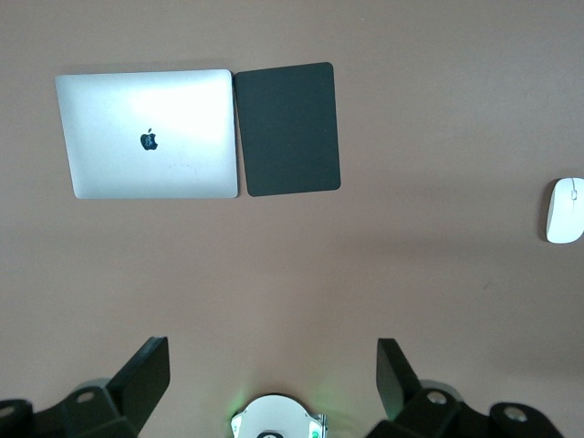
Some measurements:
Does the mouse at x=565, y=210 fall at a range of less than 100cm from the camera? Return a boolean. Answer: True
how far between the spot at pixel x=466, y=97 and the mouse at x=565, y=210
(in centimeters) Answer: 24.9cm
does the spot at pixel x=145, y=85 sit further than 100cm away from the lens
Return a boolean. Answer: False
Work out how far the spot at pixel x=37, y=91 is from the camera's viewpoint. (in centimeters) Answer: I'd estimate 60.6cm.
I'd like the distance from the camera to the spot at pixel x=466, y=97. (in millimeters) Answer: It's about 568mm away.
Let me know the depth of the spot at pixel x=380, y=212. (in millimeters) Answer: 622mm.
